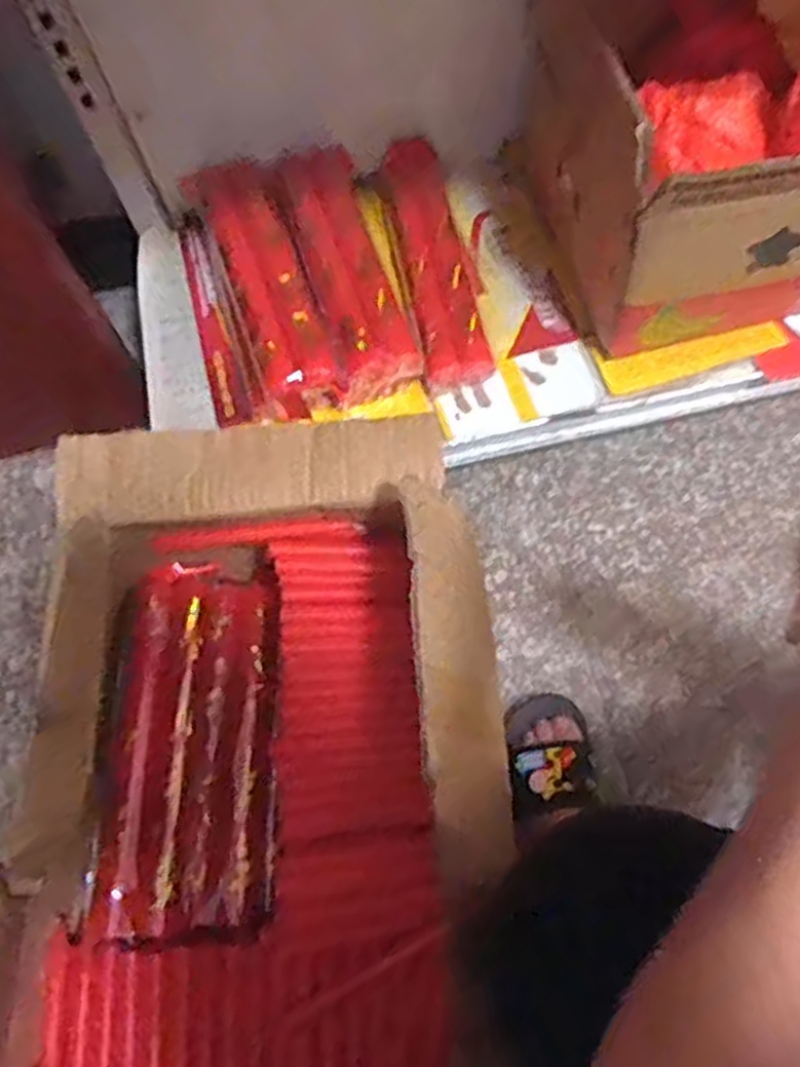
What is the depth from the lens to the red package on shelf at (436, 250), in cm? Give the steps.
Edges: (407, 137), (467, 387)
Real size parallel to the image plane: about 26.5 cm
Size in pixels = sqrt((467 - 407)^2 + (387 - 137)^2) = 257 px
Focal length: about 800 px
Distance from the camera = focal length * real size / size in pixels = 800 * 26.5 / 257 = 82.5 cm
